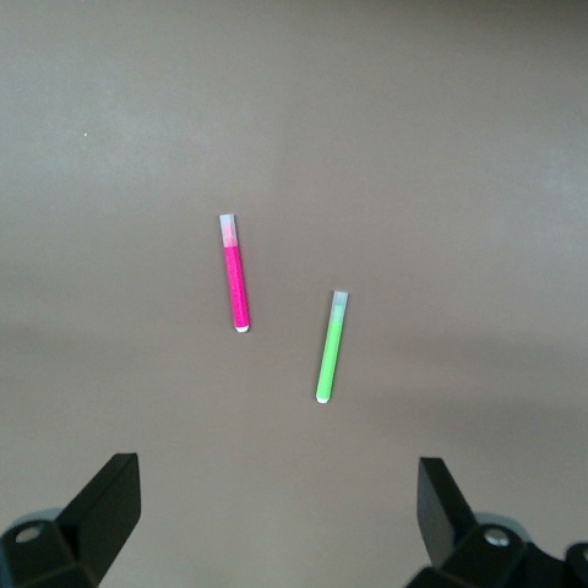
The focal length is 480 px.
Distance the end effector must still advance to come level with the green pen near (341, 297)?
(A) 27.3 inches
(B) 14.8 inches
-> B
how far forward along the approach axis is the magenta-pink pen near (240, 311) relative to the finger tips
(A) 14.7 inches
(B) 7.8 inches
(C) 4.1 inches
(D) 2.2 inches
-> A
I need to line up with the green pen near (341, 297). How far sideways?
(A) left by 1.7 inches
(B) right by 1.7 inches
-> B
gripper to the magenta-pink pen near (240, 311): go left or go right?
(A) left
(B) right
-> A
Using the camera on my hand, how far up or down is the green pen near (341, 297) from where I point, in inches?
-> up by 0.6 inches
